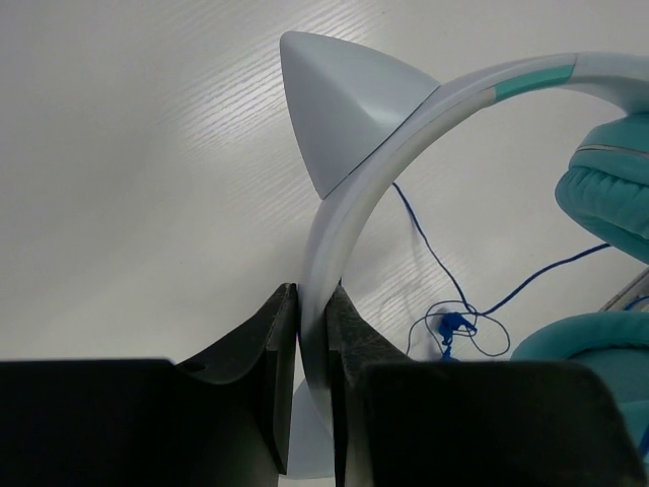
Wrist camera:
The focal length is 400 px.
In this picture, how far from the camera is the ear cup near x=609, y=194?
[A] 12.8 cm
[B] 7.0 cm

[A] 12.8 cm

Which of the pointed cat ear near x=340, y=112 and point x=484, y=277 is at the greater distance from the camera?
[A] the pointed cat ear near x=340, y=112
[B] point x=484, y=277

[B] point x=484, y=277

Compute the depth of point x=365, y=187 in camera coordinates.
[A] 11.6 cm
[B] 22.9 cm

[A] 11.6 cm

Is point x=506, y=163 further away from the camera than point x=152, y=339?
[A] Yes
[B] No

[A] Yes

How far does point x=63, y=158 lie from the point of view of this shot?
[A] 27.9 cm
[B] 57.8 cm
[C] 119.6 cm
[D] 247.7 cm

[A] 27.9 cm

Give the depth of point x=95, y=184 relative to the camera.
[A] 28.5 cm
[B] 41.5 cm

[A] 28.5 cm

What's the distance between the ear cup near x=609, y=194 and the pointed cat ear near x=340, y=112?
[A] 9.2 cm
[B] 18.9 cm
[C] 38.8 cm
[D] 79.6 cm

[A] 9.2 cm

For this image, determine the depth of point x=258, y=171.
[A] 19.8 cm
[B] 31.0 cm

[B] 31.0 cm

